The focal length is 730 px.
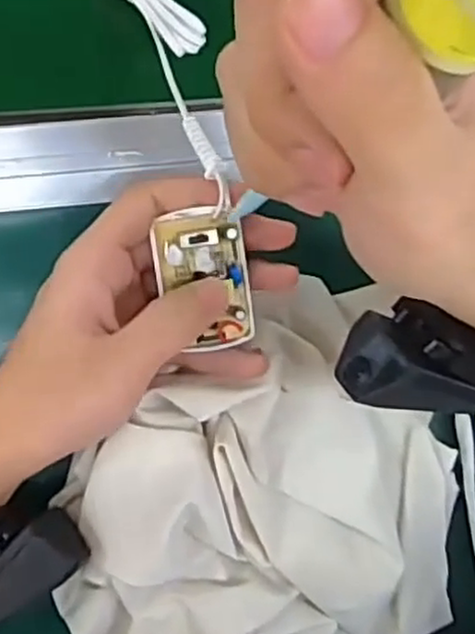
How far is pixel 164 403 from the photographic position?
324 mm

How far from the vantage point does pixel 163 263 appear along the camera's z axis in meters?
0.308

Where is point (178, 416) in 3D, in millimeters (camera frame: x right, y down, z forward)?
(-27, 45, 326)

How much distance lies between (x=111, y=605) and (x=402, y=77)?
0.276 metres

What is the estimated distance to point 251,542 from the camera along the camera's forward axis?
333 mm

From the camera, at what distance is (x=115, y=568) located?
0.313m

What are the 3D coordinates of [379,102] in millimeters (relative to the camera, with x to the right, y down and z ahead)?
(26, -40, 139)

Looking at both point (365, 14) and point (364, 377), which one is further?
point (364, 377)

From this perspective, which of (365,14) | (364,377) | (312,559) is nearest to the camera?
(365,14)

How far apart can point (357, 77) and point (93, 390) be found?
0.558 ft

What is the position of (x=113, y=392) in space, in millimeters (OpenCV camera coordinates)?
(-47, 28, 272)

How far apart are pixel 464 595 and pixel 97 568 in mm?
204

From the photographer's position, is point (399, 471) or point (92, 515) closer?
point (92, 515)

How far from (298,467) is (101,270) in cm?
13.6

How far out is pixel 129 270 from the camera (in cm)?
30.1

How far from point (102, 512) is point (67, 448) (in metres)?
0.054

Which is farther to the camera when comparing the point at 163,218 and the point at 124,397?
the point at 163,218

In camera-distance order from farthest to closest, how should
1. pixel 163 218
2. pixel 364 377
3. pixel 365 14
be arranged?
1. pixel 163 218
2. pixel 364 377
3. pixel 365 14

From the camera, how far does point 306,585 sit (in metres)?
0.347

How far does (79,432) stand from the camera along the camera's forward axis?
10.89 inches

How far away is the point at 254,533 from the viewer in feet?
1.090

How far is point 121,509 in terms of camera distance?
0.318m

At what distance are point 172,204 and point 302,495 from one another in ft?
0.491
